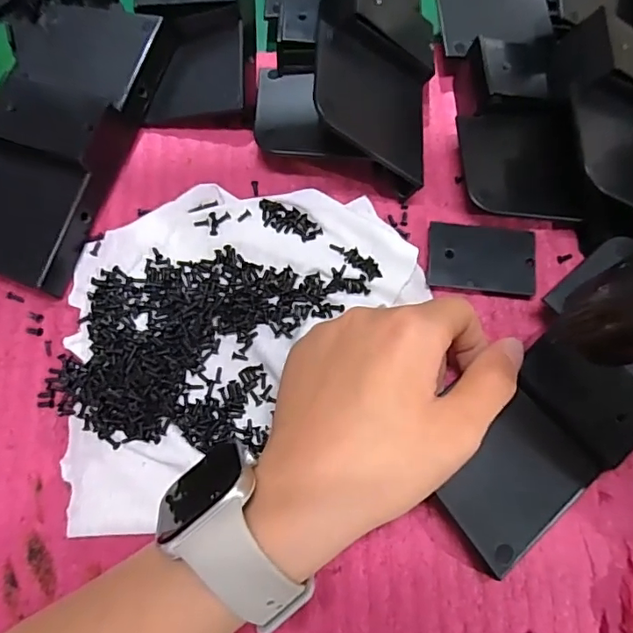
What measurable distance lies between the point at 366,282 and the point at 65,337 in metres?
0.155

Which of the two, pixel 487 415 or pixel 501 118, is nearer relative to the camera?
pixel 487 415

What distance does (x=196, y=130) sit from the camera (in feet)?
0.989

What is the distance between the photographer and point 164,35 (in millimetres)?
302

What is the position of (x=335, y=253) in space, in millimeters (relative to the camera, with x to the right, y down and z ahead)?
(10, -33, 277)

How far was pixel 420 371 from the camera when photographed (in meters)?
0.191

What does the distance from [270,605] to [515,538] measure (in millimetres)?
109

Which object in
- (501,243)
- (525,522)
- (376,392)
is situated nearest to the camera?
(376,392)

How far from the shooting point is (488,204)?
0.890 feet

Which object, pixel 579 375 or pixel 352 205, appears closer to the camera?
pixel 579 375

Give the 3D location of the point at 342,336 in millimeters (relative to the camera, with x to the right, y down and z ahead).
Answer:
(10, 8, 211)

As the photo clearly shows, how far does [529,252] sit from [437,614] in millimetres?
178

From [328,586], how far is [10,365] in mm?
186

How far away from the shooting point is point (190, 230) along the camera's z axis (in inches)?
11.03

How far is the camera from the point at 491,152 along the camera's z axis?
279mm

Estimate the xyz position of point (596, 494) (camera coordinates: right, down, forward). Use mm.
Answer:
(130, 83, 244)

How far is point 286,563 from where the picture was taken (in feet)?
0.572

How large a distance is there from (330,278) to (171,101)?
0.146 meters

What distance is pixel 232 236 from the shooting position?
0.916 feet

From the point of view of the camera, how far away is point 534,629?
228 millimetres

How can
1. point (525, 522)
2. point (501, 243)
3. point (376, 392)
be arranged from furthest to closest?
point (501, 243), point (525, 522), point (376, 392)

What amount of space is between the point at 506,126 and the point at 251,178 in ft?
0.461

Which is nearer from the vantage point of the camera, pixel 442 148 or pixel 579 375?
pixel 579 375
